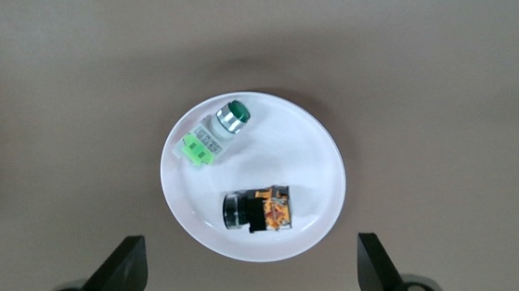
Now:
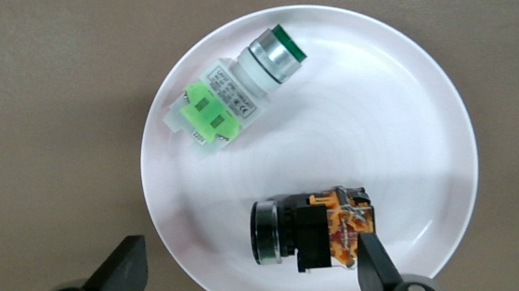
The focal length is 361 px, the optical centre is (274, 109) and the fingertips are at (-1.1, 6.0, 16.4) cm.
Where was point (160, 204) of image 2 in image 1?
[172, 194]
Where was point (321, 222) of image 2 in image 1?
[259, 207]
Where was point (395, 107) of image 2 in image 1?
[303, 142]
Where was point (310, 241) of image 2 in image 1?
[254, 217]
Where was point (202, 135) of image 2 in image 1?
[193, 161]
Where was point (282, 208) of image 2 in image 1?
[240, 199]
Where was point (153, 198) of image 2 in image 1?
[168, 192]
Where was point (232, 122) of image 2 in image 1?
[209, 155]
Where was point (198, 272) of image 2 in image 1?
[195, 232]
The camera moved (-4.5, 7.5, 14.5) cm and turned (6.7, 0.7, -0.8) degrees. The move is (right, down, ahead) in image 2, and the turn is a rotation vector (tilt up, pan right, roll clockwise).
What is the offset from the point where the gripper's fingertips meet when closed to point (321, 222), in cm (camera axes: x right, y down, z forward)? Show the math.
Match in image 1: (259, 207)
Lens distortion: small
Corrected for the turn = (259, 207) rotated by (-6.7, -0.7, 0.8) degrees = (252, 254)
Parallax in x = 252 - 321 = -69 px
Pixels from centre = 252 - 274 = -22 px
Depth = (focal length * move right - pixels from centre * move ahead) / parallax = (361 * (-4.5) - (-22) * 14.5) / (-69) = (-1624.5 - (-319)) / (-69) = -1305.5 / (-69) = 18.9 cm
Right of the camera = (x - centre x) * depth / focal length = (321 - 274) * 18.9 / 361 = 2.5 cm
Down from the camera = (y - centre y) * depth / focal length = (222 - 109) * 18.9 / 361 = 5.9 cm
From the fingertips = (right, down, depth) - fingertips = (2.5, 5.9, 18.9) - (-1.1, 6.0, 16.4) = (3.6, -0.1, 2.5) cm
Between the fingers? no
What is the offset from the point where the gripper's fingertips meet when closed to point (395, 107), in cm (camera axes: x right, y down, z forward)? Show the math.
Match in image 1: (303, 142)
Lens distortion: small
Corrected for the turn = (303, 142) rotated by (-6.7, -0.7, 0.8) degrees = (298, 186)
Parallax in x = 298 - 395 = -97 px
Pixels from centre = 298 - 274 = 24 px
Depth = (focal length * move right - pixels from centre * move ahead) / parallax = (361 * (-4.5) - 24 * 14.5) / (-97) = (-1624.5 - 348) / (-97) = -1972.5 / (-97) = 20.3 cm
Right of the camera = (x - centre x) * depth / focal length = (395 - 274) * 20.3 / 361 = 6.8 cm
Down from the camera = (y - centre y) * depth / focal length = (107 - 109) * 20.3 / 361 = -0.1 cm
From the fingertips = (right, down, depth) - fingertips = (6.8, -0.1, 20.3) - (-1.1, 6.0, 16.4) = (7.9, -6.1, 3.9) cm
Between the fingers? no
